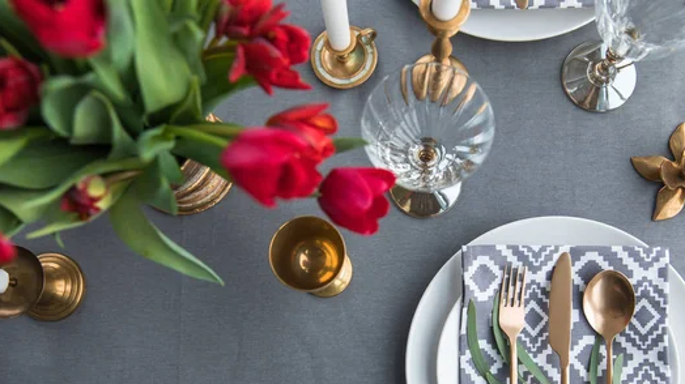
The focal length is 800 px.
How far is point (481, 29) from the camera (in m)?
0.76
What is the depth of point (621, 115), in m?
0.77
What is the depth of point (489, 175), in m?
0.76
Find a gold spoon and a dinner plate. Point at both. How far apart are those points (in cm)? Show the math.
Gold spoon: at (609, 323), depth ~ 70.6 cm
Dinner plate: at (454, 368), depth ~ 70.6 cm
Difference across the image ~ 14.2 cm
Depth difference = 70.6 - 70.6 = 0.0 cm
Total distance = sqrt(difference across the image**2 + depth difference**2) = sqrt(14.2**2 + 0.0**2) = 14.2 cm
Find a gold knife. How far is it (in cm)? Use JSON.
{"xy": [564, 354], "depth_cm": 69.9}
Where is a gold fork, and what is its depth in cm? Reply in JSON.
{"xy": [511, 332], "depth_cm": 70.5}
